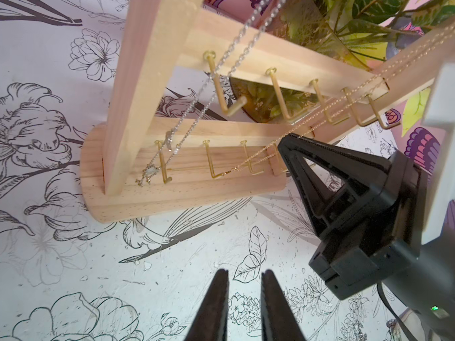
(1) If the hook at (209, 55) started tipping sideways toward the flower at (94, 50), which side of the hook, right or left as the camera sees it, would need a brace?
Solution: left
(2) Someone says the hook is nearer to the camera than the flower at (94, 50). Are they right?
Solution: yes
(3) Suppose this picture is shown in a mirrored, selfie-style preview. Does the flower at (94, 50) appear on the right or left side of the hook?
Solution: right
